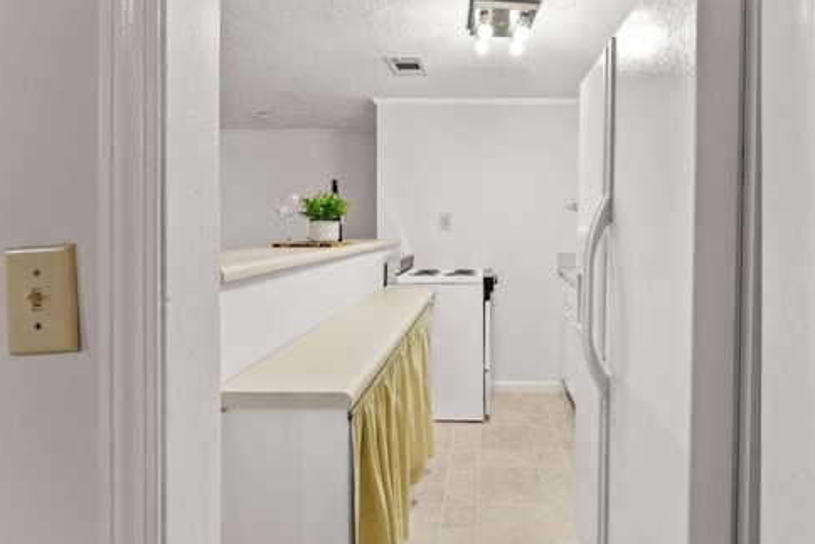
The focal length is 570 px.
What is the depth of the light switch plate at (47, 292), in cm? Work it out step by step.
Edge pixels: (44, 245), (44, 354)
True size ≈ 10.6 cm
Apparent size = 354 - 245 = 109 px
Depth = focal length * true size / apparent size = 570 * 10.6 / 109 = 55.4 cm
